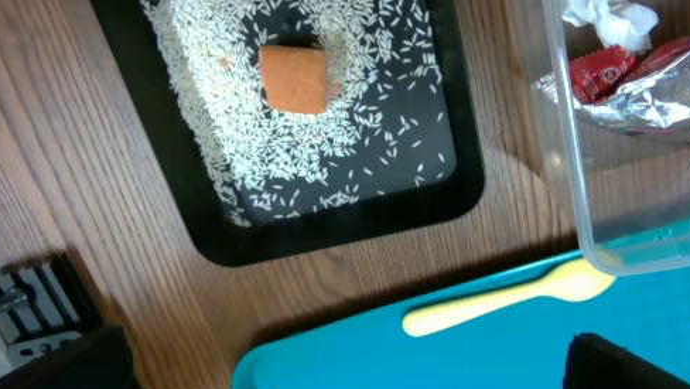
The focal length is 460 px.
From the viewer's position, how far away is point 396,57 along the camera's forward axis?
0.28 metres

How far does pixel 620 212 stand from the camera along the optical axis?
315 millimetres

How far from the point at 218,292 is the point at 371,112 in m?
0.18

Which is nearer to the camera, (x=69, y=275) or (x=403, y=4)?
(x=403, y=4)

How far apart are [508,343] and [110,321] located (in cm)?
31.6

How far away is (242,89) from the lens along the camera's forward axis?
0.29 m

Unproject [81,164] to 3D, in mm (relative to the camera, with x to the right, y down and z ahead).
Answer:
(-186, -21, 324)

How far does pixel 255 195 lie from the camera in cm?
32.2

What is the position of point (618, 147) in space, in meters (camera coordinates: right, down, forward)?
(0.180, -0.031, 0.298)

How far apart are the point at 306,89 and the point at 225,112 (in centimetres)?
6.3

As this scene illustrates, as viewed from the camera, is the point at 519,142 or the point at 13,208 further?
the point at 13,208

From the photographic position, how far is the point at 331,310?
35.7 cm

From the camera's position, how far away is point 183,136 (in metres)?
0.30

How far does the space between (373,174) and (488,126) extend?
0.266 ft

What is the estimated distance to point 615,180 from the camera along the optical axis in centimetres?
30.6

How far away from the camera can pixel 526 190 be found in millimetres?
312

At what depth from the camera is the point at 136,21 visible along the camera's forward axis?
0.904 feet

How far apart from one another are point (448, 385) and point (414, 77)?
248 mm

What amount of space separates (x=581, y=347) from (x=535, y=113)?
0.23 m

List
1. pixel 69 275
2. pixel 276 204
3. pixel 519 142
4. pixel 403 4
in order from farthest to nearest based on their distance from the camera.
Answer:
pixel 69 275 > pixel 276 204 > pixel 519 142 > pixel 403 4

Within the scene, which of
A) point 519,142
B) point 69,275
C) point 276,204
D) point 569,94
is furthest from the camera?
point 69,275

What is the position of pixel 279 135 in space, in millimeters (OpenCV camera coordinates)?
(-43, -39, 303)

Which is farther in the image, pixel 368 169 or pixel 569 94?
pixel 368 169
